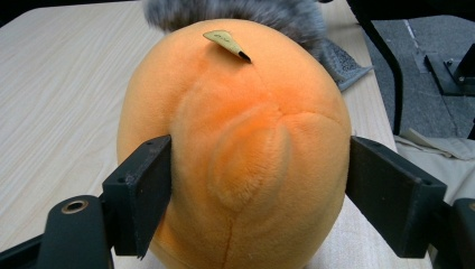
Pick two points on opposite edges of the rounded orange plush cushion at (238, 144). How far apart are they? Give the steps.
Real span ≈ 8.7 cm
Endpoints: (118, 144), (348, 144)
Apparent span = 348 − 118 = 230 px
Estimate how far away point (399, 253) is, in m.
0.068
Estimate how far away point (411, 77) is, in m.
1.140
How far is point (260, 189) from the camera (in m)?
0.070
